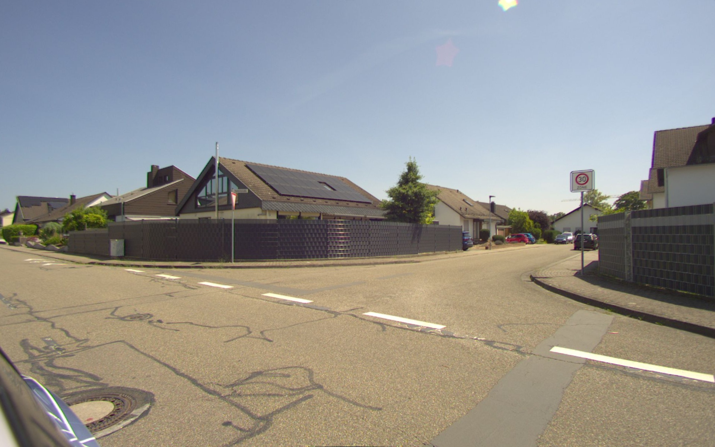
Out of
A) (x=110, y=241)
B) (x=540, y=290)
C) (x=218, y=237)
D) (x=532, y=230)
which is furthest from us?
(x=532, y=230)

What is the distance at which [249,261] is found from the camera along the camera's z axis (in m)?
16.7

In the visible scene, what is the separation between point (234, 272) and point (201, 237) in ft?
15.0

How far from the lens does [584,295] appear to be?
26.9 ft

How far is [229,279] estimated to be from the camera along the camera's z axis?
11.2 metres

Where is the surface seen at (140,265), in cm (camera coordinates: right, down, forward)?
(-887, 177, 1559)

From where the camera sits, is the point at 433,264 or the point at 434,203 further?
the point at 434,203

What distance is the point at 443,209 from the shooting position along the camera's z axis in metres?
41.8

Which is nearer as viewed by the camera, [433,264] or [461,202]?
[433,264]

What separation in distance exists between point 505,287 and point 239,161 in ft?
76.7

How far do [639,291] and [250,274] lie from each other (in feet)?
35.1

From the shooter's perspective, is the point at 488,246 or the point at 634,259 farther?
the point at 488,246

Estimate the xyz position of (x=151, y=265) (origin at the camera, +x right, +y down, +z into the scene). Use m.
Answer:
(-8.39, 1.74, 15.53)

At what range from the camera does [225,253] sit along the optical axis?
16.8 metres

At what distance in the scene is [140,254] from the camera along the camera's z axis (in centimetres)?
1826

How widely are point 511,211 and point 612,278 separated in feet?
175

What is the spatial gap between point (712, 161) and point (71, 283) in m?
37.3

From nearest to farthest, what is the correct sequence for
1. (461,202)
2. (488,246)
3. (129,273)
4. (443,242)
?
(129,273)
(443,242)
(488,246)
(461,202)

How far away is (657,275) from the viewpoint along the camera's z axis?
28.9 ft

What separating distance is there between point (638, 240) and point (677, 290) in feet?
5.82

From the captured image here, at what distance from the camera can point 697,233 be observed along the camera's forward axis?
7709 mm

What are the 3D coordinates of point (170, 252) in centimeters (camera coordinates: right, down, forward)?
(-846, 136, 1730)

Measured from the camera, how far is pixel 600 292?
27.1ft
